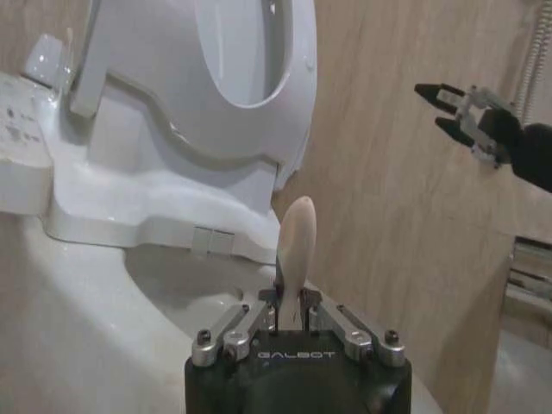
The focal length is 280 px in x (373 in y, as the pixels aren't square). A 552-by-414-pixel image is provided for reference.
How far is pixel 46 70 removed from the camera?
434 millimetres

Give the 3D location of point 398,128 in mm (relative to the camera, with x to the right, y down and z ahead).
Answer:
(319, -166, 731)

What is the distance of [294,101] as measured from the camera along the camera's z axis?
0.505 meters

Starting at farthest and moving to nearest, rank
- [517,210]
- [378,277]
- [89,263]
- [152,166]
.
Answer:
[378,277] → [517,210] → [152,166] → [89,263]

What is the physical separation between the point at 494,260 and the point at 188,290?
0.608 metres

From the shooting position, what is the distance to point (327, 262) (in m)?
0.805

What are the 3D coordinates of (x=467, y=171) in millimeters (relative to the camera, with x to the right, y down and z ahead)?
(428, -70, 621)

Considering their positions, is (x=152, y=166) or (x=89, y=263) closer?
(x=89, y=263)

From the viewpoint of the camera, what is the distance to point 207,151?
1.530 ft

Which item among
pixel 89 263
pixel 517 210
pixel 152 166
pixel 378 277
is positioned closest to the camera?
pixel 89 263

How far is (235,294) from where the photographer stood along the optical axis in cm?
52.9

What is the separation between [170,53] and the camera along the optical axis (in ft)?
1.148

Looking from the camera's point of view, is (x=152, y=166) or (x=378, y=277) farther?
(x=378, y=277)

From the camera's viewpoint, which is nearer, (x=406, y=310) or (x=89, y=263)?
(x=89, y=263)

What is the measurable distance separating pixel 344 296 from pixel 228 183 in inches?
16.60

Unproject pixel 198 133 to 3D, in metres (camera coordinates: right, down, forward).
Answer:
(-0.124, -0.094, 0.437)

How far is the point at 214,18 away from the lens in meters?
0.470

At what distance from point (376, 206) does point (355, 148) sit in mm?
145

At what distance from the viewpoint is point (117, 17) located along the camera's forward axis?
0.302m

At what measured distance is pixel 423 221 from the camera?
662 millimetres

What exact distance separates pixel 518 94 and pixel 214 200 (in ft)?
2.091

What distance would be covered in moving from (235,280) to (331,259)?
0.361 metres

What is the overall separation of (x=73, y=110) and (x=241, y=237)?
0.274 m
